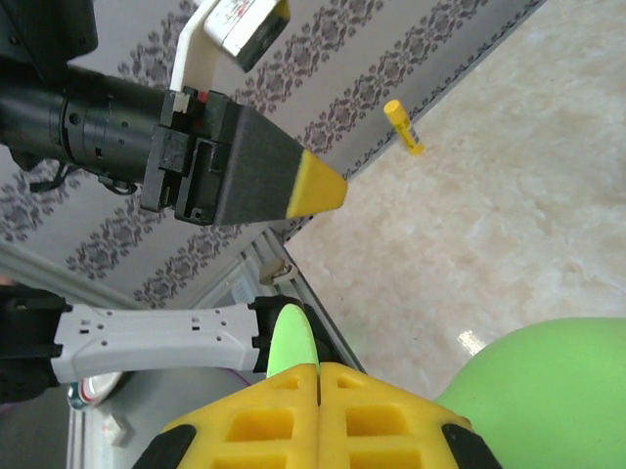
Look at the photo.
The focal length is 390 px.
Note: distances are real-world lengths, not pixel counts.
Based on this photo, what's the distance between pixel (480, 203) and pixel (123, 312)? About 0.466 meters
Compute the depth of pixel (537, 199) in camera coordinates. About 0.487 meters
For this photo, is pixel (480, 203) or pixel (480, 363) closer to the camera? Pixel (480, 363)
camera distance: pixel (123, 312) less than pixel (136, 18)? Yep
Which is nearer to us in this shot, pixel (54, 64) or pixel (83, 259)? Pixel (54, 64)
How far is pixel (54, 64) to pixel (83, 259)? About 0.541 meters
